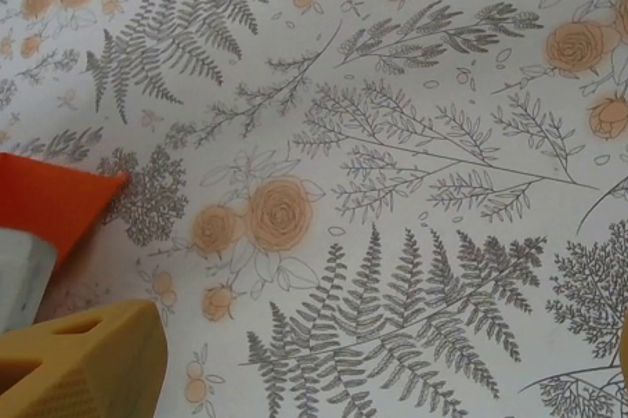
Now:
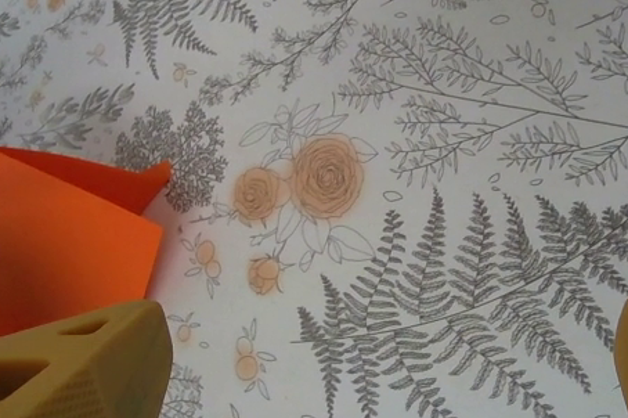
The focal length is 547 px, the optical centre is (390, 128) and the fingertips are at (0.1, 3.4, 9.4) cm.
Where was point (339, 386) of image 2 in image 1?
[282, 404]
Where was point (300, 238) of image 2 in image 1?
[253, 269]
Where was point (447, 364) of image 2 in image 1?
[379, 379]
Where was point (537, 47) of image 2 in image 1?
[460, 108]
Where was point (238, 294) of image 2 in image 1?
[191, 321]
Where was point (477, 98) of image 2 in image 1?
[411, 149]
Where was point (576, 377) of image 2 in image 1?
[487, 384]
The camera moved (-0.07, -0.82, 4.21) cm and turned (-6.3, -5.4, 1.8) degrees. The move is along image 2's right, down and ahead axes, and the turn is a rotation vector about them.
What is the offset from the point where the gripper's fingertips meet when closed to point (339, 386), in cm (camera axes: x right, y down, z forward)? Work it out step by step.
Match in image 1: (282, 404)
Lens distortion: small
With the camera's turn undone = (282, 404) rotated by (6.3, 5.4, -1.8) degrees = (346, 331)
Disparity in y = 331 - 386 = -55 px
Pixels from centre = 331 - 128 = 203 px
Depth = (focal length * move down - pixels from centre * move ahead) / disparity = (547 * (-0.82) - 203 * 4.21) / (-55) = (-448.54 - 854.63) / (-55) = -1303.17 / (-55) = 23.7 cm
Right of the camera = (x - centre x) * depth / focal length = (339 - 390) * 23.7 / 547 = -2.2 cm
Down from the camera = (y - centre y) * depth / focal length = (386 - 128) * 23.7 / 547 = 11.2 cm
Offset = (right, down, depth) - fingertips = (-2.2, 11.2, 23.7) - (0.1, 3.4, 9.4) = (-2.3, 7.8, 14.3) cm
Between the fingers? no
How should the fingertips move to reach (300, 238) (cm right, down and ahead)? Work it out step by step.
Match in image 1: (253, 269)
Lens distortion: small
With the camera's turn undone = (253, 269) rotated by (6.3, 5.4, -1.8) degrees = (312, 208)
Disparity in y = 208 - 238 = -30 px
Pixels from centre = 208 - 128 = 80 px
Depth = (focal length * move down - pixels from centre * move ahead) / disparity = (547 * (-0.82) - 80 * 4.21) / (-30) = (-448.54 - 336.8) / (-30) = -785.34 / (-30) = 26.2 cm
Right of the camera = (x - centre x) * depth / focal length = (300 - 390) * 26.2 / 547 = -4.3 cm
Down from the camera = (y - centre y) * depth / focal length = (238 - 128) * 26.2 / 547 = 5.3 cm
Offset = (right, down, depth) - fingertips = (-4.3, 5.3, 26.2) - (0.1, 3.4, 9.4) = (-4.4, 1.9, 16.8) cm
Between the fingers? no
